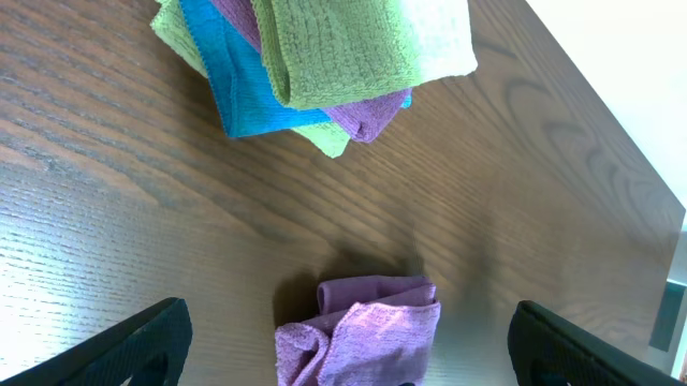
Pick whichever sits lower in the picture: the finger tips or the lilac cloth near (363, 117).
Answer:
In the picture, the finger tips appear lower than the lilac cloth near (363, 117).
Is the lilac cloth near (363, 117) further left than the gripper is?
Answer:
no
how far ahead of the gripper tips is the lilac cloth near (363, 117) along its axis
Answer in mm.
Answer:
Roughly 145 millimetres ahead of the tips.
